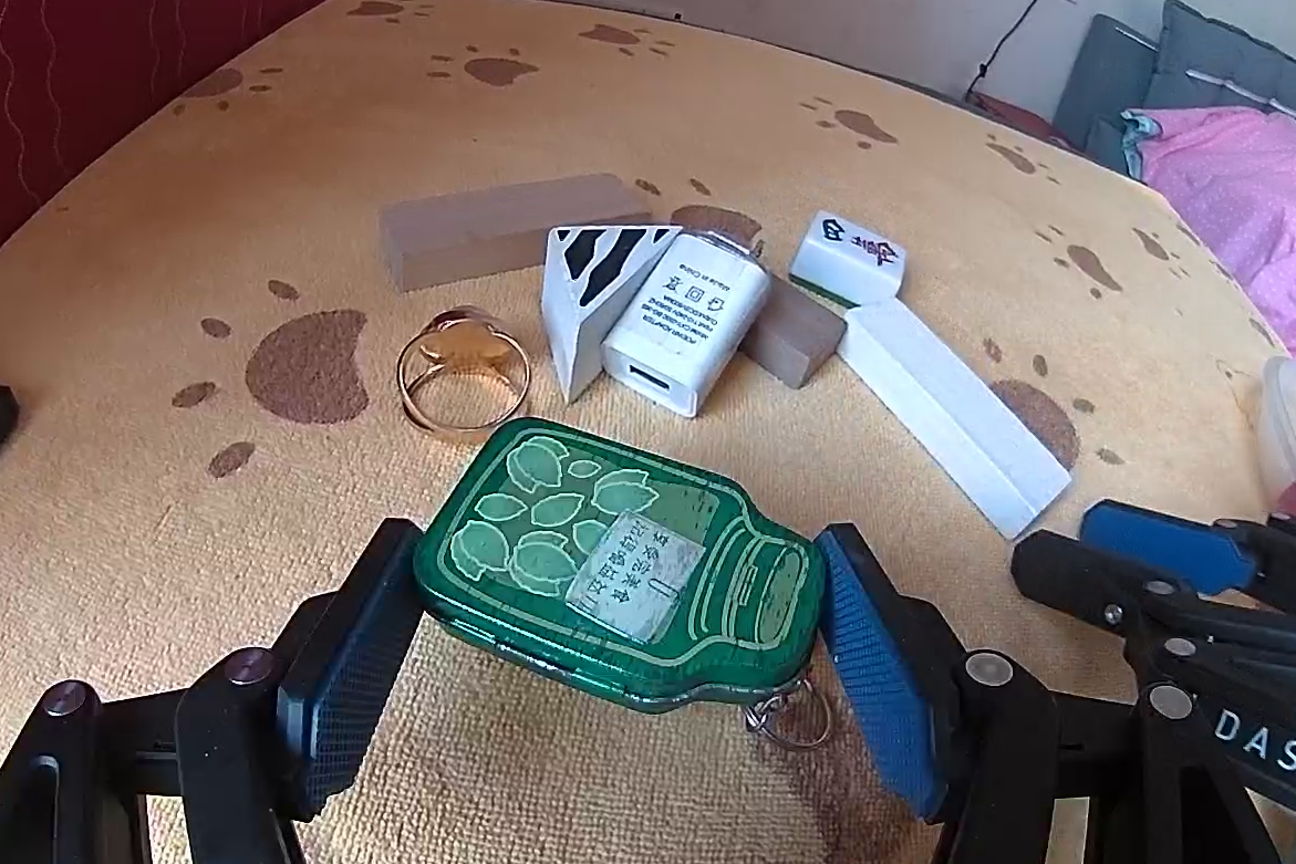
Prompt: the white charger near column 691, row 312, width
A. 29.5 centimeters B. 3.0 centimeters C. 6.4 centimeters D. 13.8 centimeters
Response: B

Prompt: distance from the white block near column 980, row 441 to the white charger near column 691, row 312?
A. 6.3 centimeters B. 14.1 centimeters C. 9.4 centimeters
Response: C

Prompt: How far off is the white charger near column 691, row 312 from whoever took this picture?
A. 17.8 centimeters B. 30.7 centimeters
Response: A

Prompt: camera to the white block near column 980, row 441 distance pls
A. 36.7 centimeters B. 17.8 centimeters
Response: B

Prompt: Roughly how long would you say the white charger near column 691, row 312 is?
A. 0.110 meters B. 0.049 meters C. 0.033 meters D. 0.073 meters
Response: B

